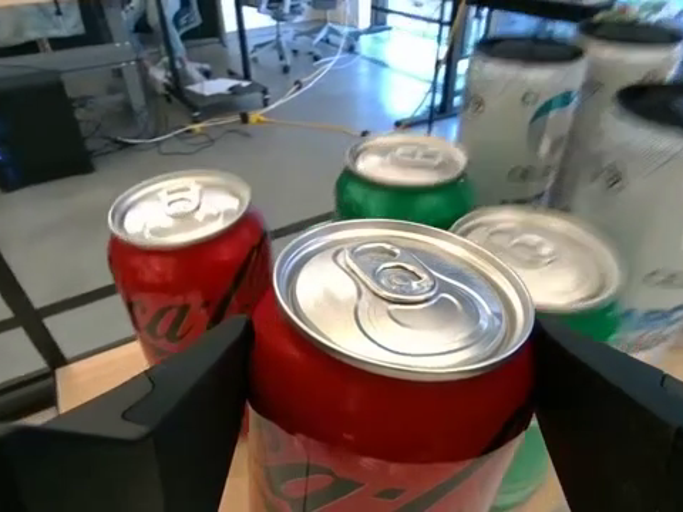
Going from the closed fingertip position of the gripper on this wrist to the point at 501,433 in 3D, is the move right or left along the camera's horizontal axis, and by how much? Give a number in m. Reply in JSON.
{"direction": "right", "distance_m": 0.023}

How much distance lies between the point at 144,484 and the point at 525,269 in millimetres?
131

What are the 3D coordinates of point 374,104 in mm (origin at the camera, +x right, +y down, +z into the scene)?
(213, -986, 3016)

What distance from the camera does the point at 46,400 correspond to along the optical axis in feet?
0.864

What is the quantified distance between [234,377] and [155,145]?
2723 millimetres

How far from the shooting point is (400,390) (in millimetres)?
78

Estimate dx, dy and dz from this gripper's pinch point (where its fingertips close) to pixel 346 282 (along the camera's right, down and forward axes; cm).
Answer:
(-0.5, -1.5, -1.5)

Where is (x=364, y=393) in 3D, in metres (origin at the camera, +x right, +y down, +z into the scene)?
(0.004, 0.023, 0.078)

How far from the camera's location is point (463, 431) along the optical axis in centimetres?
8.0

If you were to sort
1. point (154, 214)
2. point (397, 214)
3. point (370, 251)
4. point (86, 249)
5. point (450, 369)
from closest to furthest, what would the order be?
1. point (450, 369)
2. point (370, 251)
3. point (154, 214)
4. point (397, 214)
5. point (86, 249)

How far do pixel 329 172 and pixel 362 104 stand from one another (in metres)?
0.964

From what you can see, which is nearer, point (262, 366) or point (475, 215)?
point (262, 366)

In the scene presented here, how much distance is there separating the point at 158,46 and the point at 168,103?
35.0cm

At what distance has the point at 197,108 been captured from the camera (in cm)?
281.4

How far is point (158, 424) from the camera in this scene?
0.209ft

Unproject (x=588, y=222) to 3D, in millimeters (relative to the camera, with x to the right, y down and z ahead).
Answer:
(94, -13, 178)

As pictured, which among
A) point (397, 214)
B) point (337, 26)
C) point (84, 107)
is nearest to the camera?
point (397, 214)

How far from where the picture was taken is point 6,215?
1971 millimetres

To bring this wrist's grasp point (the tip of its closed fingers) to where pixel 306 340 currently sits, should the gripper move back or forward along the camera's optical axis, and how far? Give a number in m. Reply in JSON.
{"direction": "back", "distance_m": 0.026}

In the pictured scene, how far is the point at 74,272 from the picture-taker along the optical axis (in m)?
1.658

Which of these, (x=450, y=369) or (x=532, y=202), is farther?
(x=532, y=202)

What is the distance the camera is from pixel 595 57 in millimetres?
257

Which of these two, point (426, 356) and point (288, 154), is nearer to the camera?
point (426, 356)

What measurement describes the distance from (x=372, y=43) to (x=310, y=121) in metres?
1.483

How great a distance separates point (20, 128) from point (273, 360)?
251.9 cm

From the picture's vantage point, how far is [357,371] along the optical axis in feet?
0.259

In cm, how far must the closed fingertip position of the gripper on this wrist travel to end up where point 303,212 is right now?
189.2
